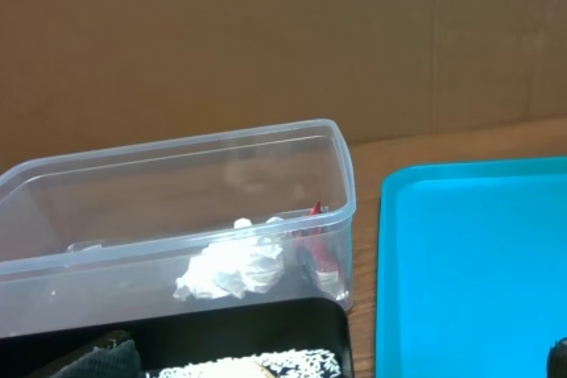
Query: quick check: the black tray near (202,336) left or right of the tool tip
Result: Left.
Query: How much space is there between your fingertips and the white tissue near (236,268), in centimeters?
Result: 20.2 centimeters.
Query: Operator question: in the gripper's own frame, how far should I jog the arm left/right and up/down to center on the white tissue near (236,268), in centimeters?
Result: Left 7.2 centimeters, down 9.1 centimeters.
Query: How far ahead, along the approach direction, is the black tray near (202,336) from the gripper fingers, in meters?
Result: 0.149 meters.
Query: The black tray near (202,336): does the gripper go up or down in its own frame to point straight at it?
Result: Down.
